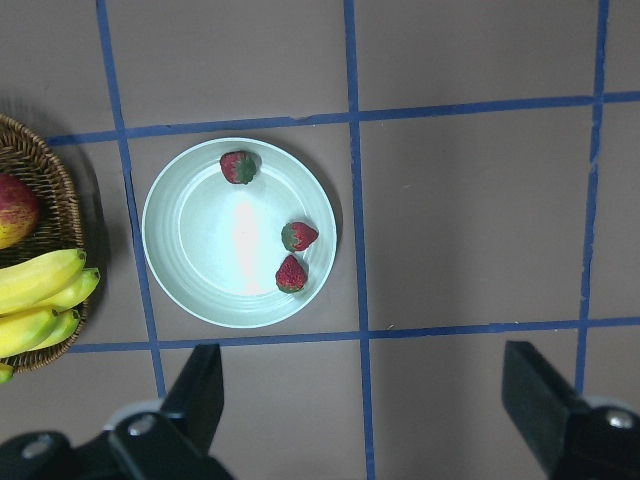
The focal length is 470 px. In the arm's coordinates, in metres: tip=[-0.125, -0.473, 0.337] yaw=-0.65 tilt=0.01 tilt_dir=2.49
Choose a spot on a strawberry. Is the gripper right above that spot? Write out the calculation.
Strawberry: at (290, 275)
Spot straight below the gripper: (351, 209)
Offset right in the image ≈ -0.062 m
Offset up in the image ≈ -0.062 m
Image right, in the arm's axes = (cos(yaw), sin(yaw)) = (cos(-0.65), sin(-0.65)) = (0.796, -0.605)
Image up, in the arm's axes = (-sin(yaw), cos(yaw)) = (0.605, 0.796)
Move = offset right × image right + offset up × image up = -0.062 × (0.796, -0.605) + (-0.062) × (0.605, 0.796) = (-0.087, -0.012) m
New position = tip + move = (-0.125, -0.473) + (-0.087, -0.012) = (-0.212, -0.485) m
Length of the move = √((-0.087)² + (-0.012)²) = 0.088 m
Lined up (within 0.02 m)? 0.088 ≥ 0.02, so no
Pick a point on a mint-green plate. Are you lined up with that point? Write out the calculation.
Mint-green plate: at (214, 249)
Spot straight below the gripper: (351, 209)
Offset right in the image ≈ -0.145 m
Offset up in the image ≈ -0.040 m
Image right, in the arm's axes = (cos(yaw), sin(yaw)) = (cos(-0.65), sin(-0.65)) = (0.796, -0.605)
Image up, in the arm's axes = (-sin(yaw), cos(yaw)) = (0.605, 0.796)
Move = offset right × image right + offset up × image up = -0.145 × (0.796, -0.605) + (-0.040) × (0.605, 0.796) = (-0.140, 0.056) m
New position = tip + move = (-0.125, -0.473) + (-0.140, 0.056) = (-0.265, -0.417) m
Length of the move = √((-0.140)² + 0.056²) = 0.151 m
Lined up (within 0.02 m)? 0.151 ≥ 0.02, so no
